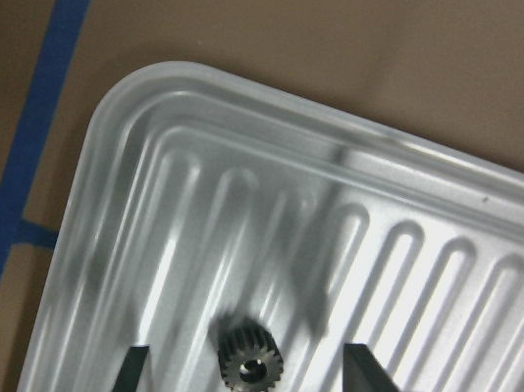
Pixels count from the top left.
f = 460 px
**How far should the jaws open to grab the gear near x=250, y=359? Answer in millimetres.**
21 millimetres

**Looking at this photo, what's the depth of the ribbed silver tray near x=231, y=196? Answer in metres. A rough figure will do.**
0.15 metres

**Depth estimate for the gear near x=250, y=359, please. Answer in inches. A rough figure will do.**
6 inches

